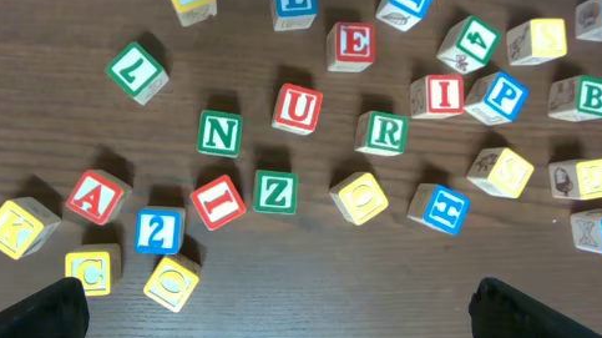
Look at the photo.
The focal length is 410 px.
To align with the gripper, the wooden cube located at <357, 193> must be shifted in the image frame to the left.
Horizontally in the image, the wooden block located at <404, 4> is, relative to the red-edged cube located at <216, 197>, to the right.
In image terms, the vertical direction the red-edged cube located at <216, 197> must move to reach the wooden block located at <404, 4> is up.
